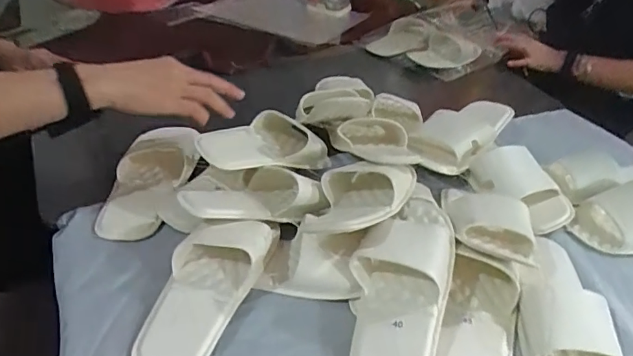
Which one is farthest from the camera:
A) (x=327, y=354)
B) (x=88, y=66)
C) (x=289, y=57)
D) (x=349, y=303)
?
(x=289, y=57)

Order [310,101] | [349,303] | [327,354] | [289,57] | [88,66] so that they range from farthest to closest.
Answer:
[289,57] → [310,101] → [88,66] → [349,303] → [327,354]

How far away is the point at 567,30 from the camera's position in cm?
133.4

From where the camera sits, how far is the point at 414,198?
0.62 m

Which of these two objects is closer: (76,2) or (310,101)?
(310,101)

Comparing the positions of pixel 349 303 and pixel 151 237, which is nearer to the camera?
pixel 349 303

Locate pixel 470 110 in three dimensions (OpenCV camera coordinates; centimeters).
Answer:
(27.7, -12.2, 89.6)

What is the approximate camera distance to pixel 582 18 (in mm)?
1279

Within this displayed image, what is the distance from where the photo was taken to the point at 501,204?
61.0 centimetres

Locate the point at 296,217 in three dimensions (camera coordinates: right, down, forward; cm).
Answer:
(-2.6, 5.0, 63.1)

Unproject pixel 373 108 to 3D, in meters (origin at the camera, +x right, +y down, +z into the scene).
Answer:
(0.105, -0.127, 0.909)

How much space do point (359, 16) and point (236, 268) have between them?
1.04m

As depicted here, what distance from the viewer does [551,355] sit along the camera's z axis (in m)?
0.51

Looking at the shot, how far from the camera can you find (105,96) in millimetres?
645

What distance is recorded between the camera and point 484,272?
607 mm

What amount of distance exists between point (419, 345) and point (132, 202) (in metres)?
0.41

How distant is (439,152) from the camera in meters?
0.80

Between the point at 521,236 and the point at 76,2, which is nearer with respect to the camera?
the point at 521,236

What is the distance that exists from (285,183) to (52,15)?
2.513 feet

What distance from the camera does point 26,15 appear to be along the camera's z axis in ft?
3.98

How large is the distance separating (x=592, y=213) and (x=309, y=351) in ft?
1.58

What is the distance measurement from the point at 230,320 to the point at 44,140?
0.45m

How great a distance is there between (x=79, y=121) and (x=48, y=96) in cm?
7.6
